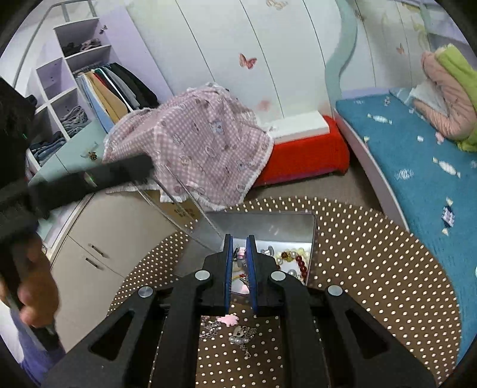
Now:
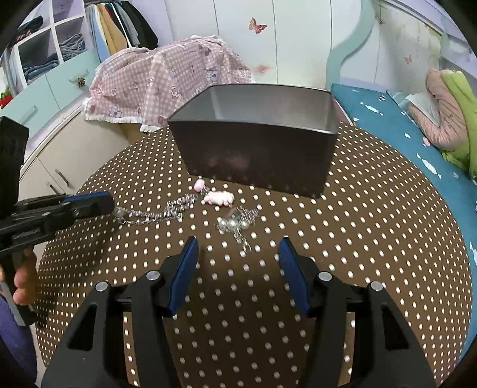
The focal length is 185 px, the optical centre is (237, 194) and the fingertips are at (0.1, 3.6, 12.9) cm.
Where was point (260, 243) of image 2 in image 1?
[257, 352]
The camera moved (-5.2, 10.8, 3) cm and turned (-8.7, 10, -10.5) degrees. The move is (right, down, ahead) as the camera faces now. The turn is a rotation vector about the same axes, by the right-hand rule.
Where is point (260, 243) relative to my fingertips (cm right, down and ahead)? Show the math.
Match in image 1: (257, 352)
Lens distortion: too large to triangulate
Estimated depth ≈ 13.7 cm
Right of the camera ≈ 1.7 cm
Down from the camera ≈ 3.8 cm
Offset = (right, down, depth) - fingertips = (1.7, 3.8, 13.7) - (0.1, 3.6, 12.9) = (1.6, 0.2, 0.8) cm
Would the fingertips close on that exact spot? maybe
